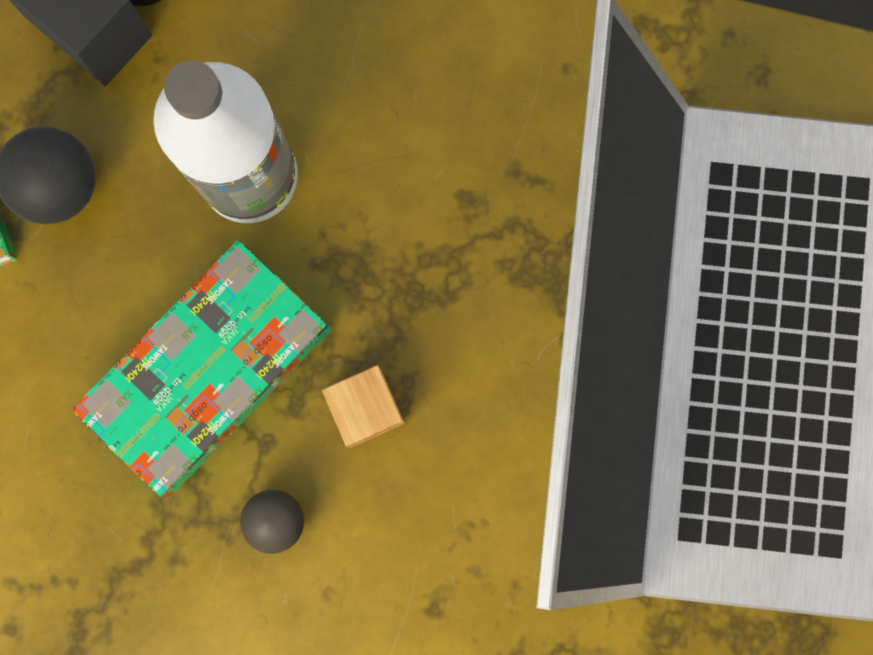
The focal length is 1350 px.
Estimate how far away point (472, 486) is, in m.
0.933
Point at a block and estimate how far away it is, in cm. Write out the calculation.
Pixel: (362, 407)
Edges: (349, 377), (376, 436)
Apparent span = √((376 − 349)² + (436 − 377)²) = 65 px
True span ≈ 4.3 cm
Distance from the camera = focal length × true span ÷ apparent span = 1350 × 4.3 ÷ 65 = 89.3 cm
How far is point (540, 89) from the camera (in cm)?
96.4
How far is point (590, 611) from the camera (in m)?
0.922
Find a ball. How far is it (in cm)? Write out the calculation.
Pixel: (272, 521)
Edges: (272, 489), (272, 553)
Apparent span = 553 − 489 = 64 px
True span ≈ 4.1 cm
Distance from the camera = focal length × true span ÷ apparent span = 1350 × 4.1 ÷ 64 = 86.5 cm
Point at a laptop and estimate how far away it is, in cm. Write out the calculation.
Pixel: (713, 354)
Edges: (705, 602), (723, 109)
Apparent span = √((723 − 705)² + (602 − 109)²) = 493 px
True span ≈ 34.0 cm
Distance from the camera = focal length × true span ÷ apparent span = 1350 × 34.0 ÷ 493 = 93.1 cm
